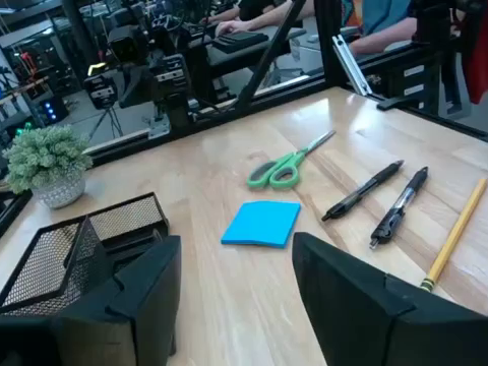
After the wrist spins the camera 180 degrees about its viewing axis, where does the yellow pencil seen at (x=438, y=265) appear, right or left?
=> left
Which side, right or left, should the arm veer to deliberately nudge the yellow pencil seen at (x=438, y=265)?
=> right
